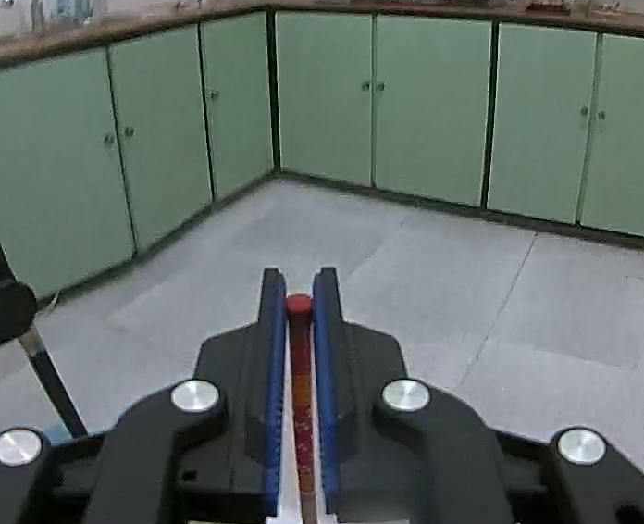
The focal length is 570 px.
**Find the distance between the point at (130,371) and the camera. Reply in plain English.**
4.6 feet from the camera.

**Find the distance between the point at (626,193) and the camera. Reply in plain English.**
5.8 feet from the camera.

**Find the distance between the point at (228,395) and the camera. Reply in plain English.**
0.3 feet from the camera.

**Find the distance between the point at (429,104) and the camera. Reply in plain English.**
6.6 feet from the camera.

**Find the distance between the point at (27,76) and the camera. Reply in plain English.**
4.3 feet from the camera.

